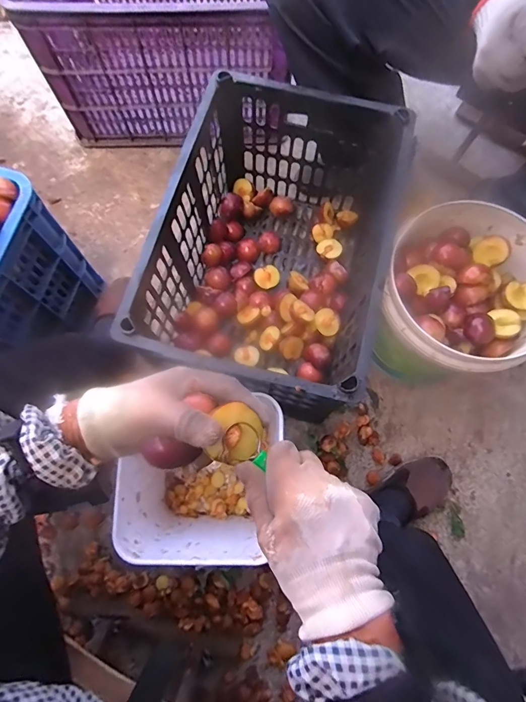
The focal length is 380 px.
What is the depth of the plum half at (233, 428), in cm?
31.4
